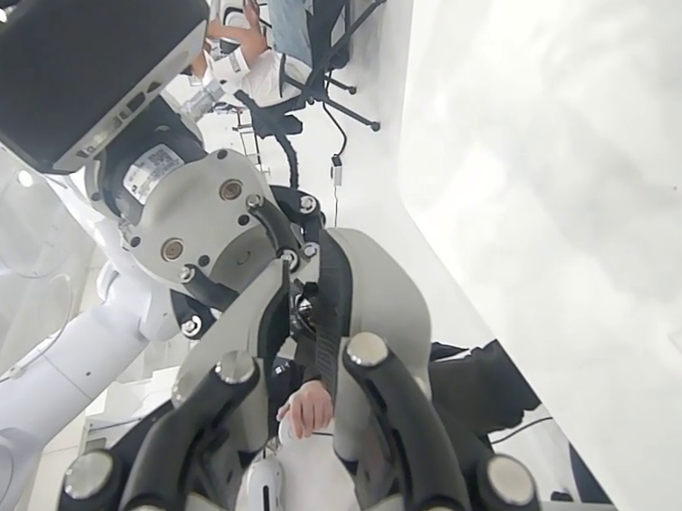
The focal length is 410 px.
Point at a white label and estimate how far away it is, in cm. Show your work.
Position in the image: (155, 164)
Endpoints: (130, 192), (171, 149)
Span in the image = √((171 − 130)² + (192 − 149)²) = 59 px
True span ≈ 2.7 cm
Depth = focal length × true span / span in the image = 410 × 2.7 / 59 = 18.8 cm
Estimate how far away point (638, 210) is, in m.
0.198
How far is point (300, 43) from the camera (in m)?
2.072
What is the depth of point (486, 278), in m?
0.338
